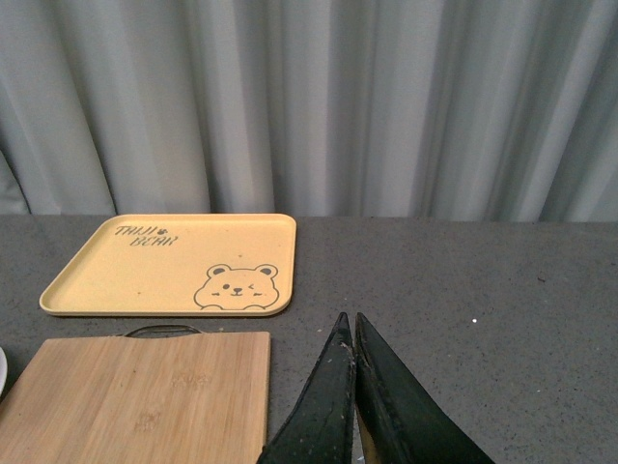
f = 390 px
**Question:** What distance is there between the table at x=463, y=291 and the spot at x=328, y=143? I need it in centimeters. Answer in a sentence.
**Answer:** The real-world distance between the table at x=463, y=291 and the spot at x=328, y=143 is approximately 29.6 cm.

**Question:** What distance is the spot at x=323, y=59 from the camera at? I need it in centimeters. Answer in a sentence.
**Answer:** In camera coordinates, the spot at x=323, y=59 has a depth of 53.9 cm.

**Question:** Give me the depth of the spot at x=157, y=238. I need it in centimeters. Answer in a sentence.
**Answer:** The distance between the lens and the spot at x=157, y=238 is 60.5 cm.

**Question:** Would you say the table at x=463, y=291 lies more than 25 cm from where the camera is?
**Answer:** yes

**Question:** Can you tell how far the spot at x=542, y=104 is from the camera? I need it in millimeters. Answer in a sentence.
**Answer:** The camera is separated from the spot at x=542, y=104 by 579 mm.

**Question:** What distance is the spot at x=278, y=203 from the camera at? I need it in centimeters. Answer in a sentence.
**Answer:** The spot at x=278, y=203 sits 69.7 cm from the camera.

